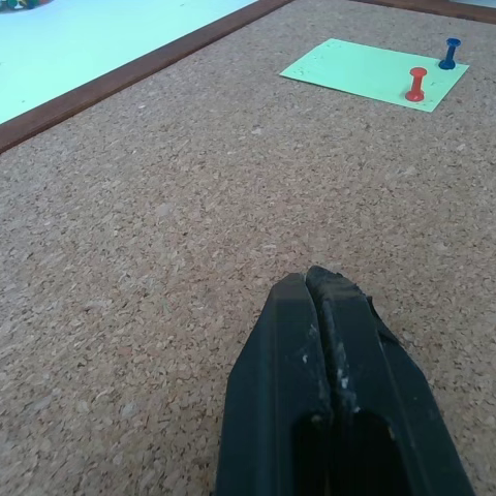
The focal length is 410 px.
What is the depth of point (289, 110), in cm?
17.3
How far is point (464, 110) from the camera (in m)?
0.17
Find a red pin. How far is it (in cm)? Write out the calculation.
Pixel: (416, 85)
Endpoints: (414, 101), (417, 67)
Size in the image = √((417 - 414)² + (101 - 67)²) = 34 px
Physical size ≈ 1.3 cm
Depth = focal length × physical size / size in the image = 410 × 1.3 / 34 = 15.7 cm
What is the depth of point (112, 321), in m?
0.11
